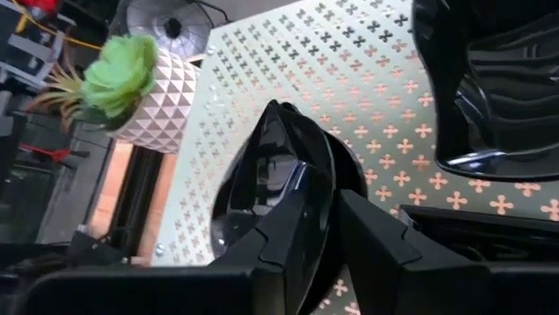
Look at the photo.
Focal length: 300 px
The gripper should point straight at the potted plant at (x=134, y=88). How far must it move in each in-plane direction (cm)?
Answer: 18.3cm to the left, 0.5cm up
Robot self-check: advance 40cm in gripper direction; still short of the potted plant at (x=134, y=88)? (yes/no)
Answer: no
